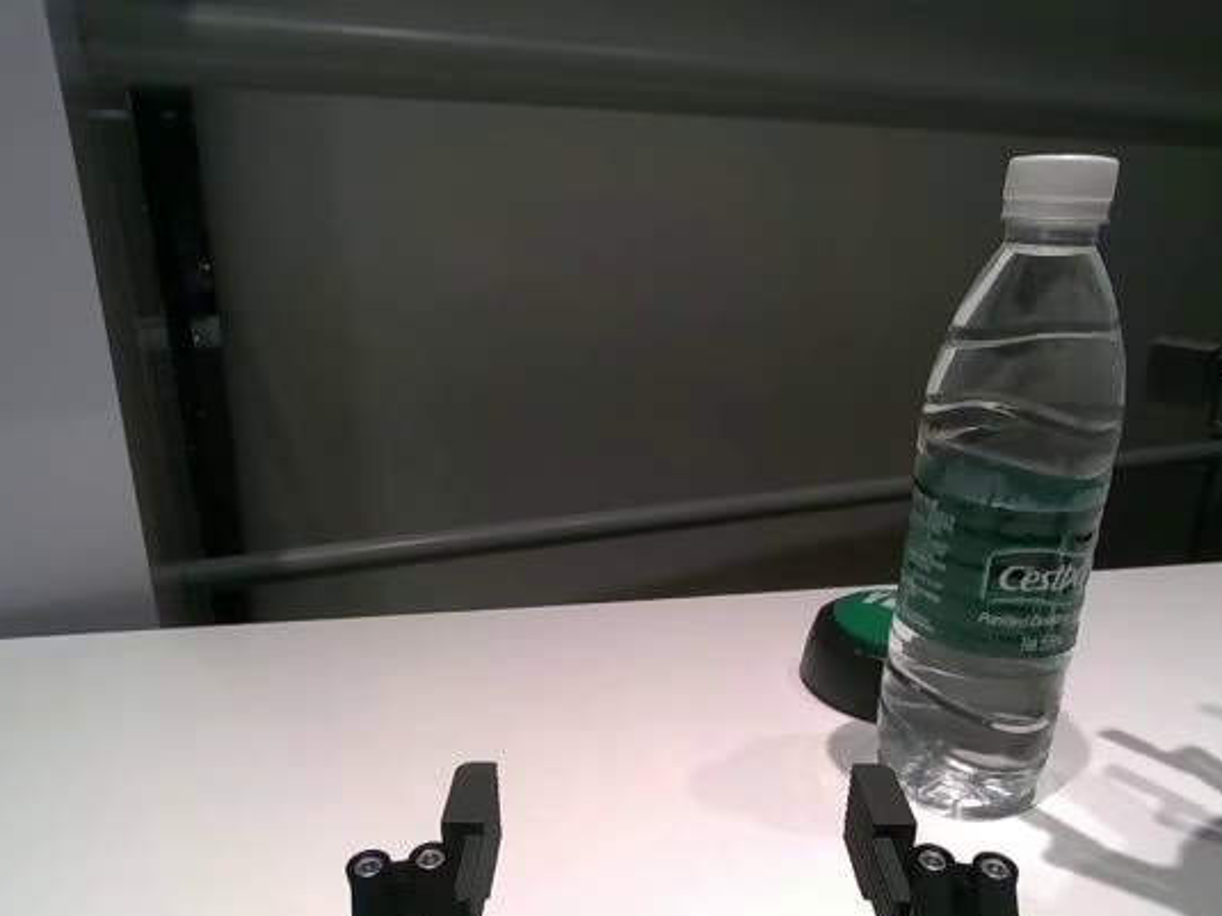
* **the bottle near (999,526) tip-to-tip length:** 0.21 m
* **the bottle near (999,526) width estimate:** 0.06 m
